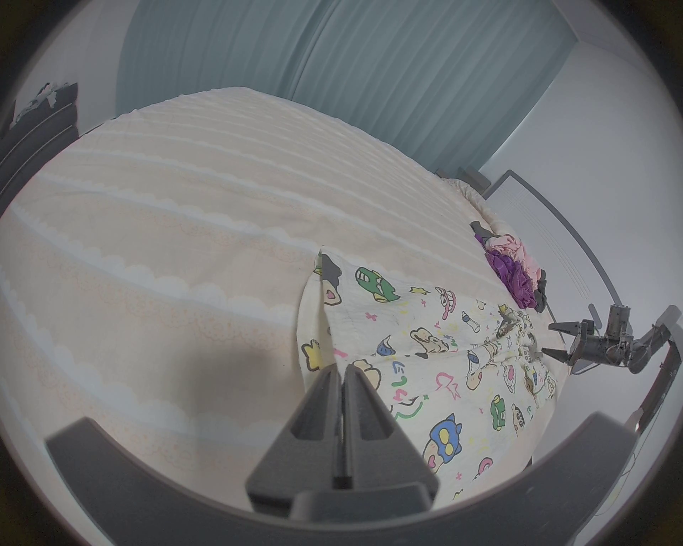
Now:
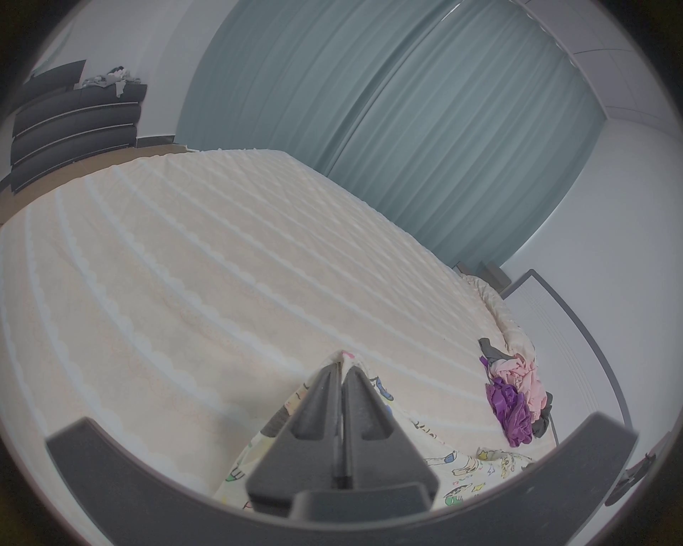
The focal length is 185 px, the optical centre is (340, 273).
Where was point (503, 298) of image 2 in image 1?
[484, 198]
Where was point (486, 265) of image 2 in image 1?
[464, 169]
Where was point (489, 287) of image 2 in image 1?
[471, 188]
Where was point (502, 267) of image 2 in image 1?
[480, 170]
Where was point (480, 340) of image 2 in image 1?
[472, 224]
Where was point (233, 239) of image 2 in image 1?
[240, 141]
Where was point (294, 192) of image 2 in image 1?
[271, 111]
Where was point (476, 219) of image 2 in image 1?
[449, 124]
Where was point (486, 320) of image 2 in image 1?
[473, 213]
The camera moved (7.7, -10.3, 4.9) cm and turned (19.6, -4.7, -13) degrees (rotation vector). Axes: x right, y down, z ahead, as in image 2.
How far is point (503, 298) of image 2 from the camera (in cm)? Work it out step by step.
Same point in image 1: (484, 198)
Lens distortion: too large to triangulate
Depth ≈ 120.8 cm
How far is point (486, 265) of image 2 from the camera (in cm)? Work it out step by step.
Same point in image 1: (464, 169)
Lens distortion: too large to triangulate
Depth ≈ 144.7 cm
